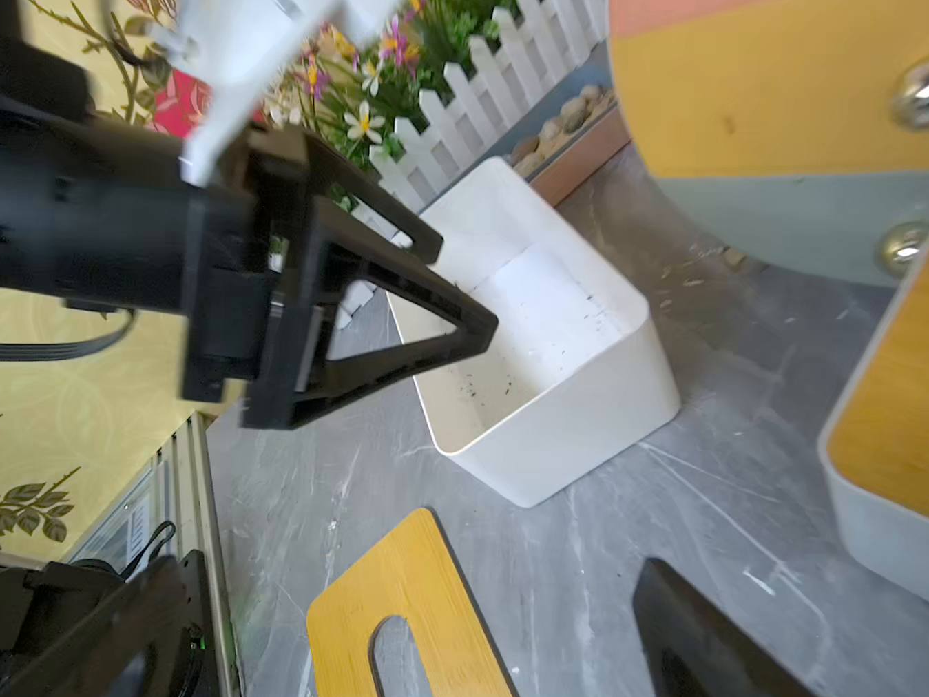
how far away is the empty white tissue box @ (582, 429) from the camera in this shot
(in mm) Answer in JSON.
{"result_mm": 256}
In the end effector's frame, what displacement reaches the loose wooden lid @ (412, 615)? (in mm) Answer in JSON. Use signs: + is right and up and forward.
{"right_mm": 7, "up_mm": -209, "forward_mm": 126}
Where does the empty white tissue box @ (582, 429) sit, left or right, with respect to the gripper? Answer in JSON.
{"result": "right"}
